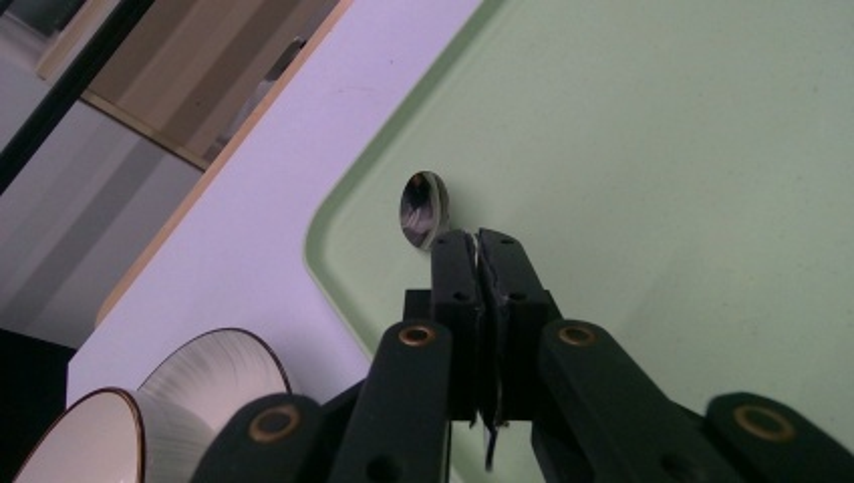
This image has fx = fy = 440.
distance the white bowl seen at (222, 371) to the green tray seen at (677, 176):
234 millimetres
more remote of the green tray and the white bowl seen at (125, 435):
The white bowl
